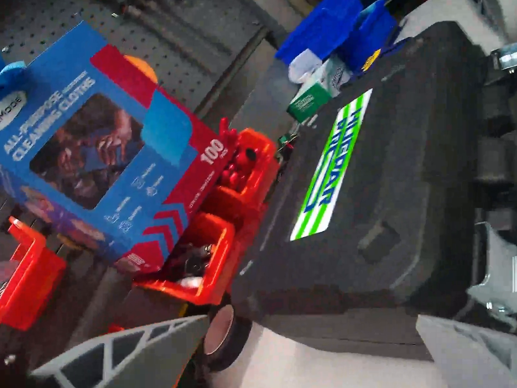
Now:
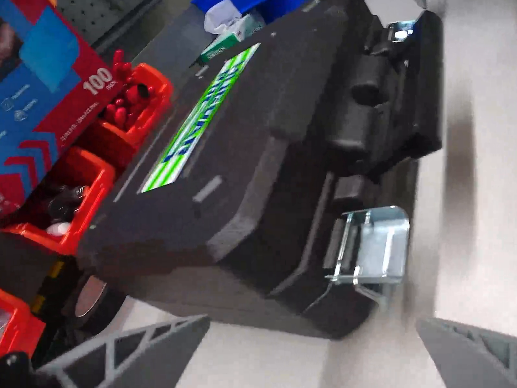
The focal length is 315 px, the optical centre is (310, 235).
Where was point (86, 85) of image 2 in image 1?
[203, 157]
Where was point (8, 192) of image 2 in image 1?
[148, 256]
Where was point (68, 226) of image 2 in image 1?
[200, 280]
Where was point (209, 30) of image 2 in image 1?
[294, 80]
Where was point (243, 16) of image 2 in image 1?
[323, 62]
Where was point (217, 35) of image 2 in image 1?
[301, 84]
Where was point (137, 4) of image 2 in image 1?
[227, 66]
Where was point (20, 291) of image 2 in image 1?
hidden
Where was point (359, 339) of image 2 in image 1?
hidden
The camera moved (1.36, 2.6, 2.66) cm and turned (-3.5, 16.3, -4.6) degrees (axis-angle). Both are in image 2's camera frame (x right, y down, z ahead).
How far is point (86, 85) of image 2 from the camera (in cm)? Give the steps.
Same point in image 1: (203, 157)
Lens distortion: too large to triangulate
Depth by eye: about 29.2 cm
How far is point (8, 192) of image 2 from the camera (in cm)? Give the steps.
Same point in image 1: (148, 256)
Lens distortion: too large to triangulate
Depth by eye: about 23.3 cm
